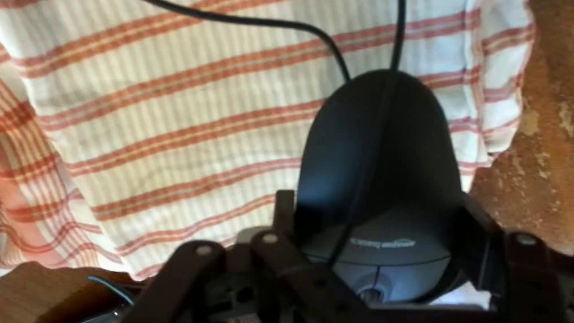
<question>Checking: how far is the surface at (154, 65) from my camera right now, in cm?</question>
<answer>Depth: 20.7 centimetres.</answer>
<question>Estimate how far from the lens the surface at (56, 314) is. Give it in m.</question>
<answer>That's 0.356 metres.</answer>
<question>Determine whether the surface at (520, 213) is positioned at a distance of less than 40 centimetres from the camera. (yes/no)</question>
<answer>Yes.</answer>
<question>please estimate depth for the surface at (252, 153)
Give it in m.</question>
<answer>Roughly 0.227 metres.</answer>
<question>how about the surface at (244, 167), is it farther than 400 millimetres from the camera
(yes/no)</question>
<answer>No.</answer>
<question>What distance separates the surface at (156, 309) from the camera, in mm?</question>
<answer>Depth: 91 millimetres.</answer>
